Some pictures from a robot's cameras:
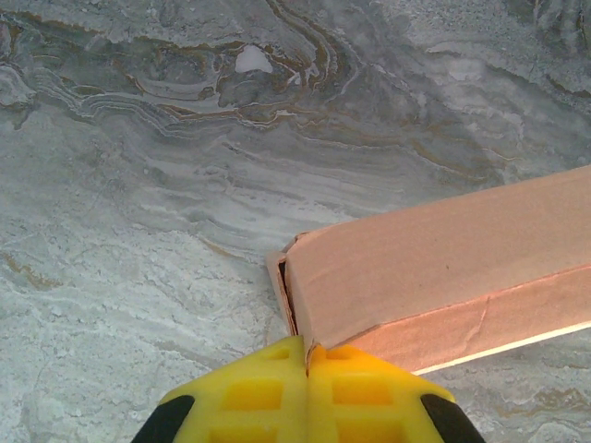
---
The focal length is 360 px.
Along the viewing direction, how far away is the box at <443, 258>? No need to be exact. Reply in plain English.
The range from the camera to the box at <443, 258> is 4 inches.
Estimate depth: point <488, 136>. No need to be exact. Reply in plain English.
The camera is separated from point <488, 136> by 9 inches.
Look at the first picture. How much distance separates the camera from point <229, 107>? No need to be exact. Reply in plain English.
Point <229, 107> lies at roughly 8 inches from the camera.
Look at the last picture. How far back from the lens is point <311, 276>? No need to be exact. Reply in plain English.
From the lens, point <311, 276> is about 3 inches away.
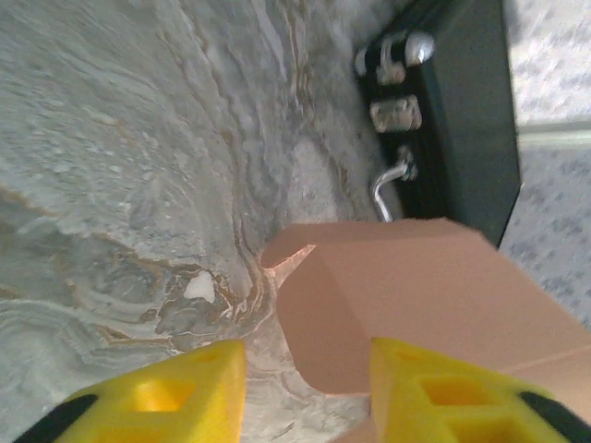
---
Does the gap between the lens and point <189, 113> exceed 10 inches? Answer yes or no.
no
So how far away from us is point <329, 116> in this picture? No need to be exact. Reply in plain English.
In camera coordinates, point <329, 116> has a depth of 11 inches.
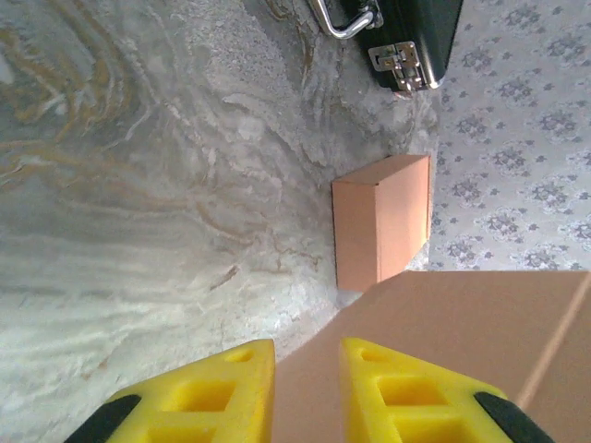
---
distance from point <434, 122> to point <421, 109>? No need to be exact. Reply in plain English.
In the real scene, point <434, 122> and point <421, 109> are separated by 3 inches, point to point.
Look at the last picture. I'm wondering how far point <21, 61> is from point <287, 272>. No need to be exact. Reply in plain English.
The 3D distance between point <287, 272> and point <21, 61> comes to 8 inches.
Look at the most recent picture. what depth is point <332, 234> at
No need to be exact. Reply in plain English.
Point <332, 234> sits 13 inches from the camera.
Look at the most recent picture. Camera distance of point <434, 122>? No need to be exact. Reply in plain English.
Judging by eye, point <434, 122> is 22 inches from the camera.
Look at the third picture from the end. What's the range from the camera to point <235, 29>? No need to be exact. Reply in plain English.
The estimated depth of point <235, 29> from the camera is 8 inches.
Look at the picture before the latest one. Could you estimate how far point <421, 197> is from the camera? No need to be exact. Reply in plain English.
Seen from the camera, point <421, 197> lies at a depth of 14 inches.
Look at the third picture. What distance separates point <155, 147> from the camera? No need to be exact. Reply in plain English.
From the lens, point <155, 147> is about 7 inches away.
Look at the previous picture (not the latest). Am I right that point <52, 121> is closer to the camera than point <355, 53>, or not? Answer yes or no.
yes
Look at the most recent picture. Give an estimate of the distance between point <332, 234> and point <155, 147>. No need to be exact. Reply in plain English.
The straight-line distance between point <332, 234> and point <155, 147> is 7 inches.
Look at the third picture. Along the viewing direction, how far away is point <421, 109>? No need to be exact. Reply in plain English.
The camera's distance to point <421, 109> comes out to 20 inches.
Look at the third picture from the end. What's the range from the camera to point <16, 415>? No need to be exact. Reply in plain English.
Point <16, 415> is at a depth of 7 inches.
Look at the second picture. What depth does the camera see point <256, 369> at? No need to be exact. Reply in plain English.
Judging by eye, point <256, 369> is 10 inches from the camera.
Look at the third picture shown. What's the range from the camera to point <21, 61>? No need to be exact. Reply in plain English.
The camera depth at point <21, 61> is 5 inches.
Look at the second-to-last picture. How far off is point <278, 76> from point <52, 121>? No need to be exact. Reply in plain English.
The vector from point <52, 121> to point <278, 76> has a length of 6 inches.
